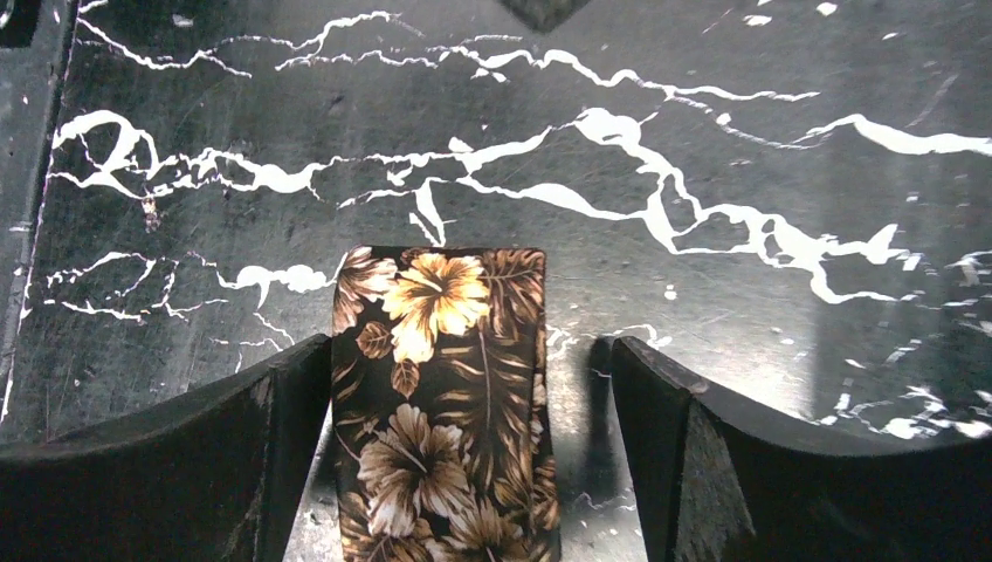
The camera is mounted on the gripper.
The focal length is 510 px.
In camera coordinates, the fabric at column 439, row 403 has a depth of 4 inches.
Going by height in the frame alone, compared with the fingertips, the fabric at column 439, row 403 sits lower.
